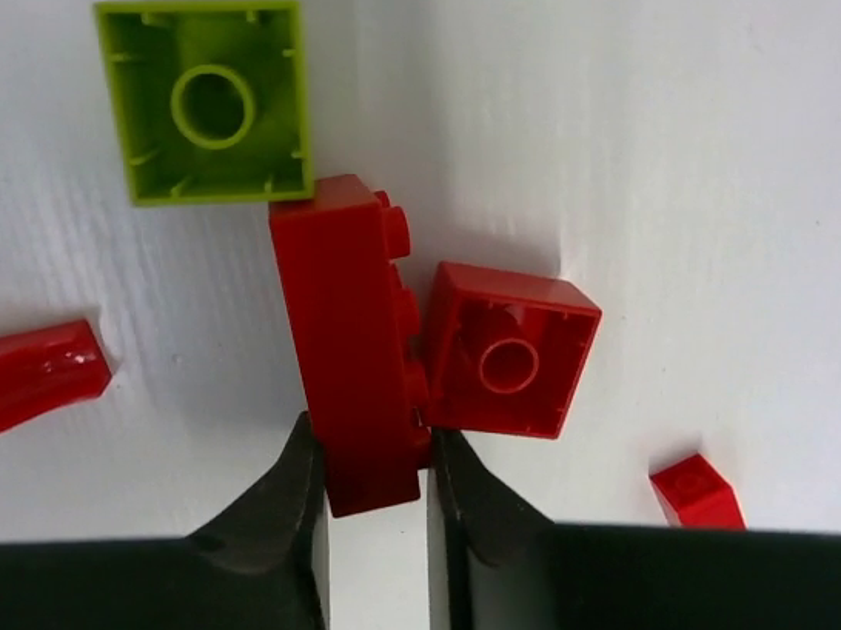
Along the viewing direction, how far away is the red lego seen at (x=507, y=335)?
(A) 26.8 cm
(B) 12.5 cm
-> B
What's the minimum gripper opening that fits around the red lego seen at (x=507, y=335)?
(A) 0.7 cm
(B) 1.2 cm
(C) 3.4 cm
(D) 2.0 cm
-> C
